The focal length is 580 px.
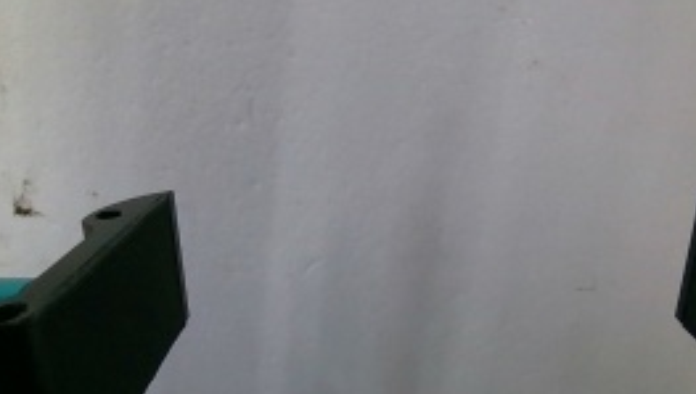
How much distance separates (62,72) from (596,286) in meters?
0.198

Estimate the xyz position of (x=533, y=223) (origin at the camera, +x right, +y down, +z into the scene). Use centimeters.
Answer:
(6.6, 0.9, 19.9)

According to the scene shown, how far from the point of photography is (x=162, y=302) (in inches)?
3.87

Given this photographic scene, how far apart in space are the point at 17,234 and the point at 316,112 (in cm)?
11.3

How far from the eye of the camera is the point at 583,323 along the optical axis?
207 mm

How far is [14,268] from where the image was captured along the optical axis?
0.209 metres

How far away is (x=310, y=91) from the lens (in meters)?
0.191

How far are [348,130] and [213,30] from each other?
0.177ft

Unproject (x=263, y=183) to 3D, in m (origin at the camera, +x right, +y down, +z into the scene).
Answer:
(-0.029, -0.004, 0.199)

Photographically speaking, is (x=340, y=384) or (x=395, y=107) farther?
(x=340, y=384)

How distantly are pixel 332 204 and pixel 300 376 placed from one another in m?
0.068

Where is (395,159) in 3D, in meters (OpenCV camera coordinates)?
(0.017, -0.013, 0.196)

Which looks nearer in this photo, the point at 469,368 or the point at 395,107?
the point at 395,107

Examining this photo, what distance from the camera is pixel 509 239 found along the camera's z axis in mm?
201

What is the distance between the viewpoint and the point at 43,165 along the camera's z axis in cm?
20.0

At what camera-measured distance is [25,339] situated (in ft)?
0.211

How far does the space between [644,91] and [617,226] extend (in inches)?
1.86

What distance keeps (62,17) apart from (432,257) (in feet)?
0.477

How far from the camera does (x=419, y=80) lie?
0.190 m

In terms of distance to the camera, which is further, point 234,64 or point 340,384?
point 340,384

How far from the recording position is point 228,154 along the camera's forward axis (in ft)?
0.647
